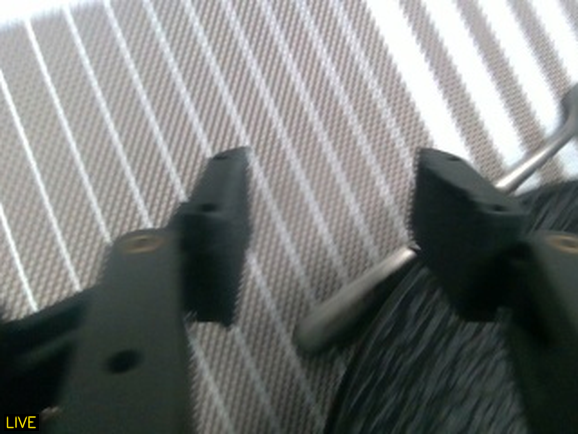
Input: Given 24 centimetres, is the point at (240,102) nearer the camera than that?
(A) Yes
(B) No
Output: (A) Yes
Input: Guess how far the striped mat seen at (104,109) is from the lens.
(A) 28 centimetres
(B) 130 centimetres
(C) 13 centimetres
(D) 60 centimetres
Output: (C) 13 centimetres
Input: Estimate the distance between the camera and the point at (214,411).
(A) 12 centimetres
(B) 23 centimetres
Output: (A) 12 centimetres
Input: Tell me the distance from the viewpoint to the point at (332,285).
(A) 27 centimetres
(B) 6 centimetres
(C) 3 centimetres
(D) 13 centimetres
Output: (D) 13 centimetres
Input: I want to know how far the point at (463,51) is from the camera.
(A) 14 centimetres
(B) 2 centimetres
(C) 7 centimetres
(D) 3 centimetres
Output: (A) 14 centimetres
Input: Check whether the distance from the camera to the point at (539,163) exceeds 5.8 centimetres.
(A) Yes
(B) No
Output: (A) Yes
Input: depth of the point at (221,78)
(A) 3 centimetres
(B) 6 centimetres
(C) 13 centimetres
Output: (C) 13 centimetres
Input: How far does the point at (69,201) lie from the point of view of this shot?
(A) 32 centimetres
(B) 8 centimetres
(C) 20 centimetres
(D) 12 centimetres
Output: (D) 12 centimetres
